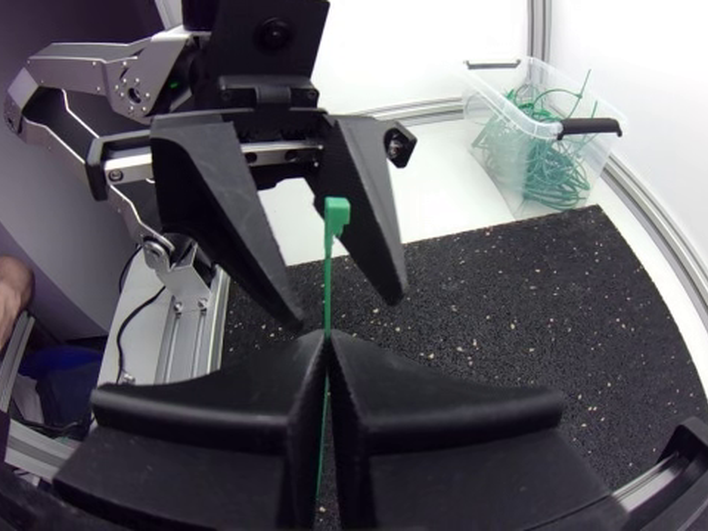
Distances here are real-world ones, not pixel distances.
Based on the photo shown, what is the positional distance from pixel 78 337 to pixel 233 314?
157.0 centimetres

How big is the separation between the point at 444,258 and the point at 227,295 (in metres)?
0.293

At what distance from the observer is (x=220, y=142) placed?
103 mm

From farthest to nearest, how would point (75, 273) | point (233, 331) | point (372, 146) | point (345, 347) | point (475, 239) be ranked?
1. point (75, 273)
2. point (475, 239)
3. point (233, 331)
4. point (372, 146)
5. point (345, 347)

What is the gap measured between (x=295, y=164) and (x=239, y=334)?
299 millimetres

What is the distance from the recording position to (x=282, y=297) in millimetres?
95

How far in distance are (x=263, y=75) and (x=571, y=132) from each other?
1.154ft

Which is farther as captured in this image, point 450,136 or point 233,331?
point 450,136

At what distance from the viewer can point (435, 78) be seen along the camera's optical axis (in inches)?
25.24

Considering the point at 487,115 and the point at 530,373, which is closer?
the point at 530,373

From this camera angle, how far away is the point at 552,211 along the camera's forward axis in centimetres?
44.8

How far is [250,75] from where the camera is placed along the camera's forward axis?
12.7cm

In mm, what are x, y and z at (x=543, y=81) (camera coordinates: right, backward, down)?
(344, -460, -318)

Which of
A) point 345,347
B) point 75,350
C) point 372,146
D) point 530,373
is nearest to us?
point 345,347

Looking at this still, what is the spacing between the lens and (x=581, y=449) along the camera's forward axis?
24.0cm

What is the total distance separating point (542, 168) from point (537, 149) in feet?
0.133

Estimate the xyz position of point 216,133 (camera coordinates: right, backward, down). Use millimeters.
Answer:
(-48, -103, -46)

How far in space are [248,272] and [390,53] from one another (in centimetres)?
66.6

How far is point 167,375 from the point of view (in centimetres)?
34.0

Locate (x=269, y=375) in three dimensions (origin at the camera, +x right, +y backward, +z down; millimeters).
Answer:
(-16, -60, 21)

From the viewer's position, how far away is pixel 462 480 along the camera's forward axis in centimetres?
3.4

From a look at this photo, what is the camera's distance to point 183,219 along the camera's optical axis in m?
0.122
